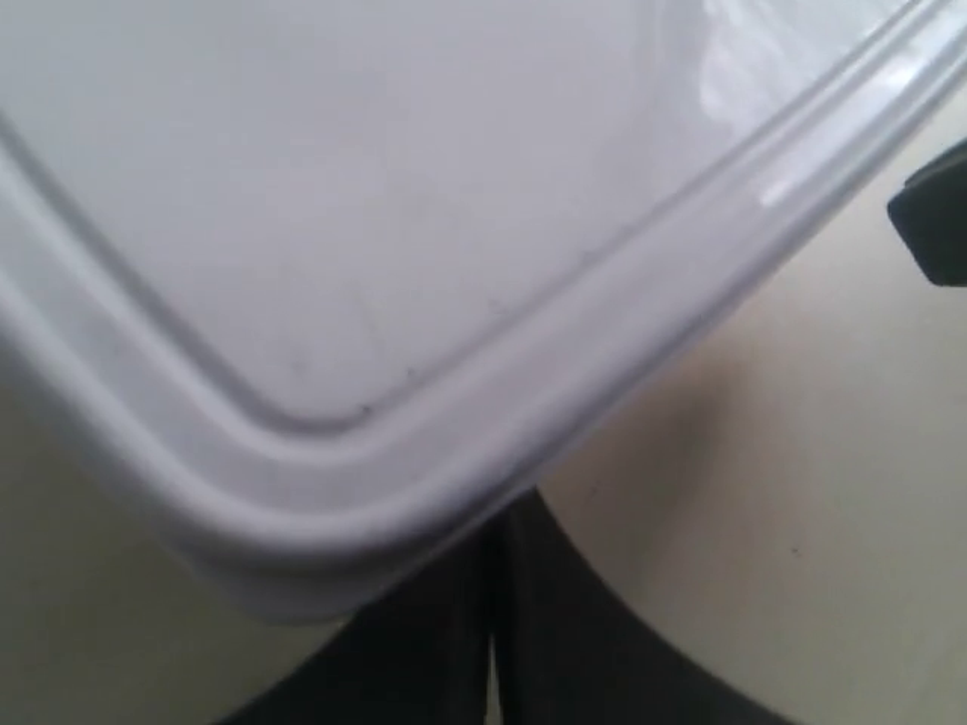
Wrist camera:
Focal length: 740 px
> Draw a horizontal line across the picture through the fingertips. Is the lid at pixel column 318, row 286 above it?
Yes.
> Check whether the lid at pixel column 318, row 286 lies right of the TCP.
No.
